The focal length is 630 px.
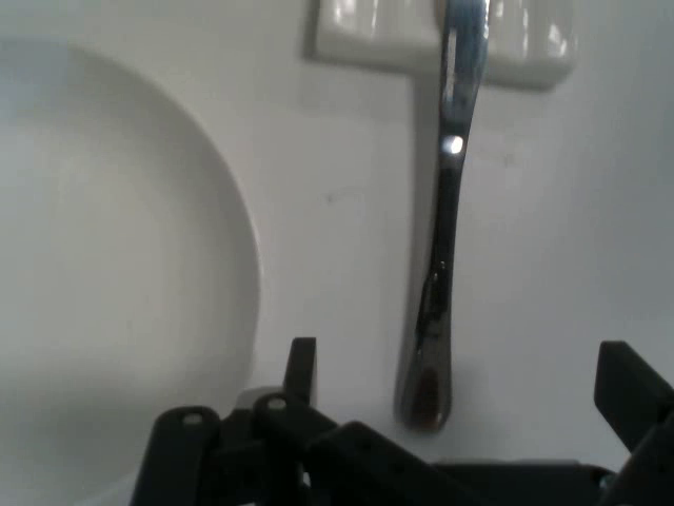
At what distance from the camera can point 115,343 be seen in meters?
0.253

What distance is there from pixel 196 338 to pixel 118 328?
3.0 centimetres

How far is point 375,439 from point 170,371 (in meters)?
0.163

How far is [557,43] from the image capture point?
0.837 feet

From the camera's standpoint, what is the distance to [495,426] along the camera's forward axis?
0.267 meters

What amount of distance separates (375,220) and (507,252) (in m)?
0.057

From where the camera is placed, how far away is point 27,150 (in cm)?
25.1

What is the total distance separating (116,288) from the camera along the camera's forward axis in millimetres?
252

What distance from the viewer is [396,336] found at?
0.867 ft

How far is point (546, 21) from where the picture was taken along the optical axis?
25.6 cm

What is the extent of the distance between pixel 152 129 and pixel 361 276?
101 mm

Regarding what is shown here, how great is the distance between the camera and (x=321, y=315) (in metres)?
0.262

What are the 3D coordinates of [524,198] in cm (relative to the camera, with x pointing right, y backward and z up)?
(7.9, -27.0, 2.3)

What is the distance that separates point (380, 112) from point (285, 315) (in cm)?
9.3

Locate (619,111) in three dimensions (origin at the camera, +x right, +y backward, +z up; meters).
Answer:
(0.120, -0.274, 0.060)

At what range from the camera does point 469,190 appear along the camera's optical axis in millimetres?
269

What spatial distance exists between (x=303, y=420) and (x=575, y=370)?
0.183 m

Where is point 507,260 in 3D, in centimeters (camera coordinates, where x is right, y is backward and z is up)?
(7.1, -26.9, -0.4)
